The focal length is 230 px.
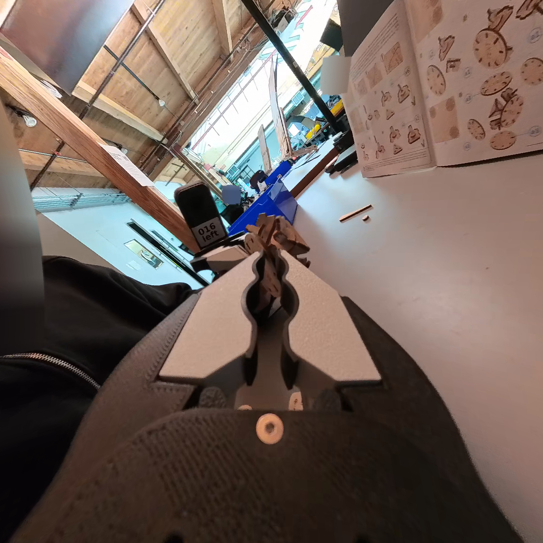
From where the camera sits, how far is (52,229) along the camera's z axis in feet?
11.16

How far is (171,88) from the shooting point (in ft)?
15.19

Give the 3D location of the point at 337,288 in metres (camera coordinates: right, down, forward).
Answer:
(0.073, 0.019, 0.253)

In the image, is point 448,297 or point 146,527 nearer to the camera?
point 146,527

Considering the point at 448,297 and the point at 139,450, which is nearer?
the point at 139,450

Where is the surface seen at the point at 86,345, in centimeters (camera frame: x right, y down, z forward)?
(-22.2, 8.9, 27.4)

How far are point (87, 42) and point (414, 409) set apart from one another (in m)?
3.05

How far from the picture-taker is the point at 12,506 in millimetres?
169

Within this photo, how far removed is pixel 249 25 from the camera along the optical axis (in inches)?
185.87

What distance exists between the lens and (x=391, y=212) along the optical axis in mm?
279

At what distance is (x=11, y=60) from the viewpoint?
5.258 feet

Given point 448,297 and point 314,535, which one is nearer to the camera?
point 314,535

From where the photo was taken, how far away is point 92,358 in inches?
10.65

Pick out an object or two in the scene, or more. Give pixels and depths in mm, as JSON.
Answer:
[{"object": "open instruction booklet", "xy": [455, 88], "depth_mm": 211}, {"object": "small wooden stick", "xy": [355, 213], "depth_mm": 352}]

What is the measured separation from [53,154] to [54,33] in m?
2.08

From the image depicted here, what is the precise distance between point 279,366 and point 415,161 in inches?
12.07

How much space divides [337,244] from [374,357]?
0.27 m

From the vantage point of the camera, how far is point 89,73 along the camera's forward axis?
3.04 meters
